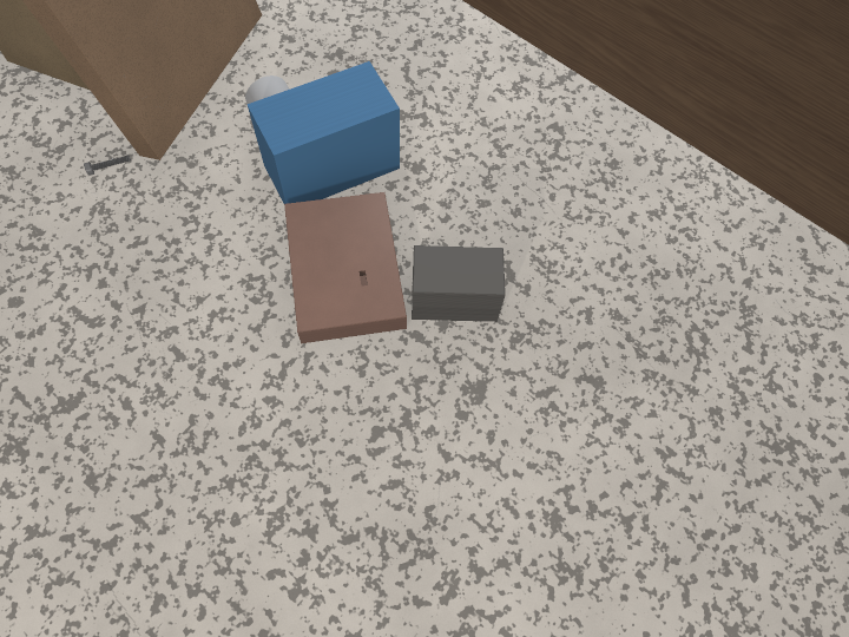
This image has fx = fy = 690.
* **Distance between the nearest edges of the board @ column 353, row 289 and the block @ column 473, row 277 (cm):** 0.4 centimeters
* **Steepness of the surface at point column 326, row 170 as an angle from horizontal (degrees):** 90°
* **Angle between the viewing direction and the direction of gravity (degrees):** 25°
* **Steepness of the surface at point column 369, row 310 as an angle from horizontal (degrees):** 0°
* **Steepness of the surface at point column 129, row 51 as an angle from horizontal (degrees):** 77°
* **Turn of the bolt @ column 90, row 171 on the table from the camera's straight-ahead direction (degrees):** 64°
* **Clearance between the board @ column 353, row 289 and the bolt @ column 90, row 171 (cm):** 12.8 centimeters
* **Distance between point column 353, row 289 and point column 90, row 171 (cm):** 22.2 centimeters
